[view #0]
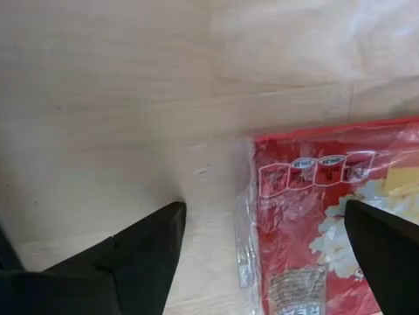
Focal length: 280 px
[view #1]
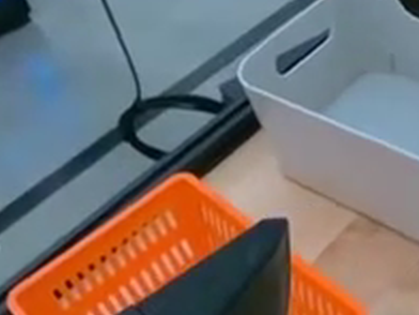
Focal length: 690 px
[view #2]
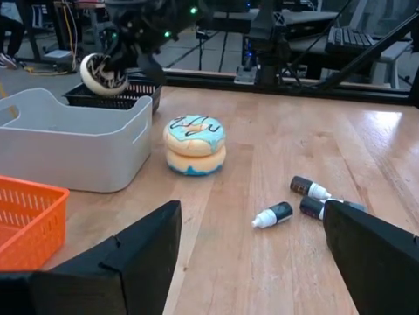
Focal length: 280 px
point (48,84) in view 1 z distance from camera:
227.4 cm
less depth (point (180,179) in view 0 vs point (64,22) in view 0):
point (64,22) in view 0
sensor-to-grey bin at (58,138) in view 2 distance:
32.7 cm
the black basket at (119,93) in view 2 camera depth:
50.2 cm
